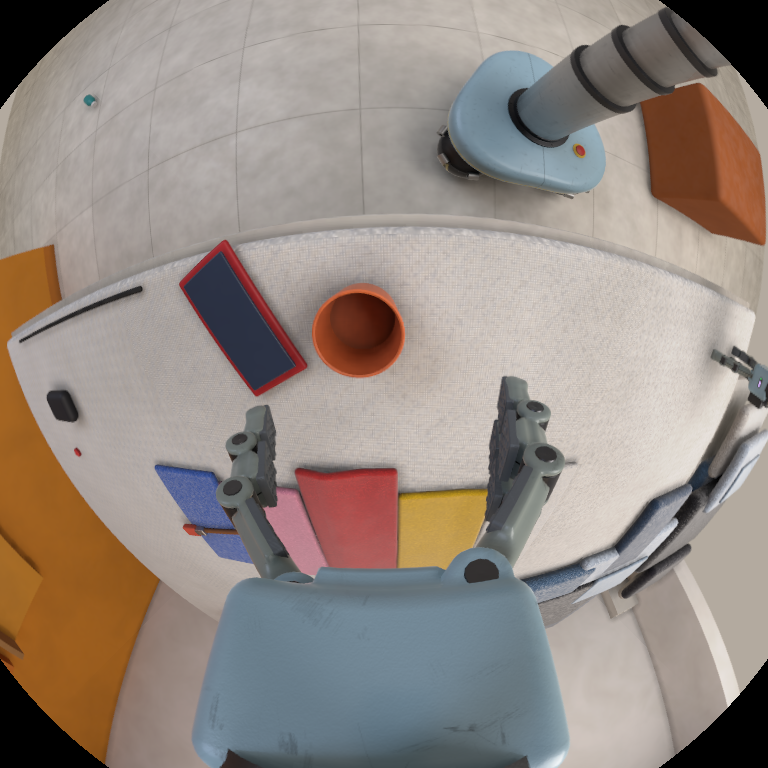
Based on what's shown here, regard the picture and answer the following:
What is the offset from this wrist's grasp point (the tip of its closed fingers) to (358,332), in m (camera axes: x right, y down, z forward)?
(-0.024, -0.066, 0.121)

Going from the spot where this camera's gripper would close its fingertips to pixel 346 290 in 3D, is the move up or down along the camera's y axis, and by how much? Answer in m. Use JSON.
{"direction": "up", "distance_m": 0.086}

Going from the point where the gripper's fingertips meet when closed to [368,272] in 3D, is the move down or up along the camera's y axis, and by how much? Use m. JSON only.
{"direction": "up", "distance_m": 0.120}

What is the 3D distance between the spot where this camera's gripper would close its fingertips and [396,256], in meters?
0.16

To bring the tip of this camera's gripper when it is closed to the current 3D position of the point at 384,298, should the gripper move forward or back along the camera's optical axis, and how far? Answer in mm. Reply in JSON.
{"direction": "forward", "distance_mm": 56}

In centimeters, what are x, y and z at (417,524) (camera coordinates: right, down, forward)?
(5.2, 21.8, 40.3)

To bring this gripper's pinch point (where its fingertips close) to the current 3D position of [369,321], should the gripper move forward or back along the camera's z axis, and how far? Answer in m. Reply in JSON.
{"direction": "forward", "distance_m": 0.116}

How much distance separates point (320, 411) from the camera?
12.54 inches

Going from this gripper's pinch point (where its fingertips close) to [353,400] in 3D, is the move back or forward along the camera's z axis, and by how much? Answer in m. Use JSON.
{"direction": "forward", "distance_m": 0.167}

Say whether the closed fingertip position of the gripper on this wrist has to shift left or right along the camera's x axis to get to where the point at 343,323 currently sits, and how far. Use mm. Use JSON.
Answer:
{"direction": "left", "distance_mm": 38}

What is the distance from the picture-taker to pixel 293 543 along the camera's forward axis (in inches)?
17.28

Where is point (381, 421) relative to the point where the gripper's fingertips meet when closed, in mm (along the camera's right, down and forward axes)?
(-3, 26, 180)

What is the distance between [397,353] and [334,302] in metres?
0.08

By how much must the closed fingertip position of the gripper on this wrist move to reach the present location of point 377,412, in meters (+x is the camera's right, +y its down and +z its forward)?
(-0.007, 0.015, 0.174)

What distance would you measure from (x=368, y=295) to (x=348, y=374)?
77mm

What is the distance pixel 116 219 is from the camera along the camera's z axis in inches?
28.27

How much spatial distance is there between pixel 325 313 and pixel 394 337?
0.06 metres

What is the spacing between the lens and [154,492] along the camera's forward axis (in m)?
0.42

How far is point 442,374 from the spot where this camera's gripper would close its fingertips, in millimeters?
167

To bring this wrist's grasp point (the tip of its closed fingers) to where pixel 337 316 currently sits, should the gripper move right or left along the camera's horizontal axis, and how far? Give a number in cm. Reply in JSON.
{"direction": "left", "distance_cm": 4.3}
